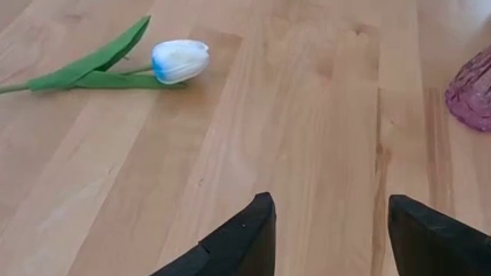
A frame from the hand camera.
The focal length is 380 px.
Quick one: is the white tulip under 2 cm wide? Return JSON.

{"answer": false}

